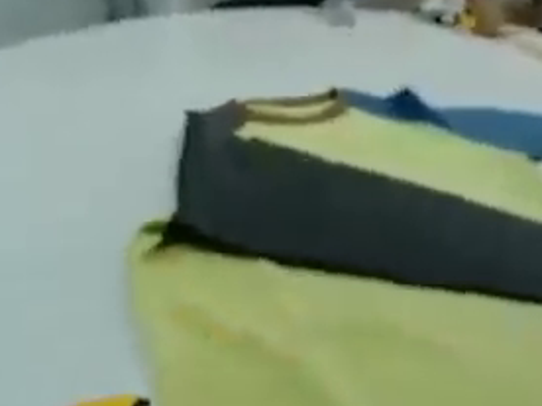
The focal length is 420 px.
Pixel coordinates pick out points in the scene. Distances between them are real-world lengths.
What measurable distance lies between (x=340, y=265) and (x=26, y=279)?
0.199 m

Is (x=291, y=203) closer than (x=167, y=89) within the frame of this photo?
Yes

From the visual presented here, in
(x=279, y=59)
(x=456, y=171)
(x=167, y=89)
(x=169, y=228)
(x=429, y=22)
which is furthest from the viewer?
(x=429, y=22)

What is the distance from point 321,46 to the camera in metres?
0.714

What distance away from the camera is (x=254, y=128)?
0.395 m

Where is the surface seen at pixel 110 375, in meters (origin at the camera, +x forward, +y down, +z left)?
(0.180, 0.080, 0.082)

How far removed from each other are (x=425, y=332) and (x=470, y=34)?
1.119m

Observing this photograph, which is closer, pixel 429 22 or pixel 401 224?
pixel 401 224

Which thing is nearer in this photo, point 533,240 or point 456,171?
point 533,240

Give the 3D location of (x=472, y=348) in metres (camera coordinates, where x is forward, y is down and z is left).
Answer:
(0.186, 0.075, -0.100)

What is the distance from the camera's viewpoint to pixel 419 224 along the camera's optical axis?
0.888ft

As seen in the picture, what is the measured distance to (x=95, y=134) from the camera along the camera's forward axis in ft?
1.290

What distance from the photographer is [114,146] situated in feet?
1.215

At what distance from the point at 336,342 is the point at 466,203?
6.68 inches

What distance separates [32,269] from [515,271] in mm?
312

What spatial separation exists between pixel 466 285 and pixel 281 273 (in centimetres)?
10.8

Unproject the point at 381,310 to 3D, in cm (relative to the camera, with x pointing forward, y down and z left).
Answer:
(21.0, 5.7, -5.7)

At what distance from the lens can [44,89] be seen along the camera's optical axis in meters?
0.522

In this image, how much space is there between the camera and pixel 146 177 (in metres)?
0.326

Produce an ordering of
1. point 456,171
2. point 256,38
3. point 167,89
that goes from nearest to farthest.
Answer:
point 456,171, point 167,89, point 256,38

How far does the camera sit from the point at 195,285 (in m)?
0.225

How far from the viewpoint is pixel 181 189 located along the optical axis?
0.289 metres

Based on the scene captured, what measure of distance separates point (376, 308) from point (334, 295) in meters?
0.024
